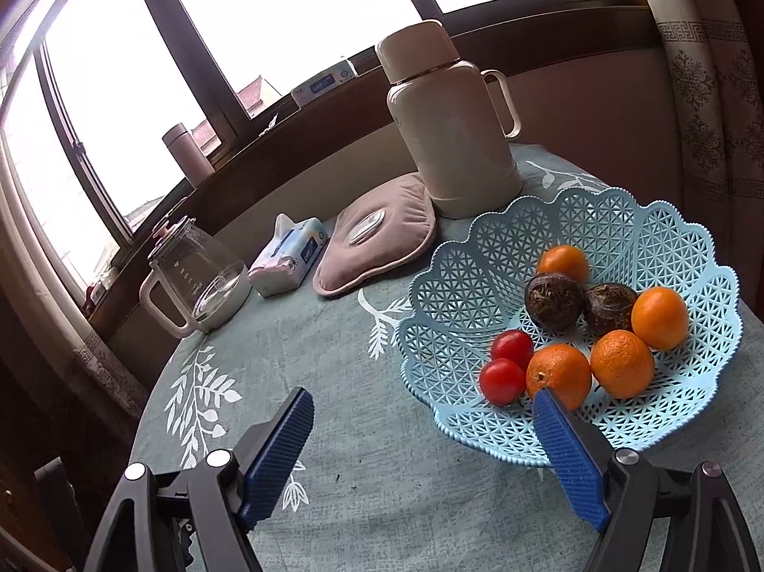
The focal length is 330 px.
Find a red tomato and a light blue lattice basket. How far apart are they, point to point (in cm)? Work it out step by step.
Red tomato: pixel (501, 378), depth ≈ 18.1 cm
Light blue lattice basket: pixel (469, 296), depth ≈ 25.4 cm
Gap across the image ≈ 5.0 cm
Depth gap = 25.4 − 18.1 = 7.3 cm
Straight-line distance = √(gap across the image² + depth gap²) = √(5.0² + 7.3²) = 8.8 cm
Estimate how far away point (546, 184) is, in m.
0.362
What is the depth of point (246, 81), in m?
0.570
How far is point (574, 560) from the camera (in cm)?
11.1
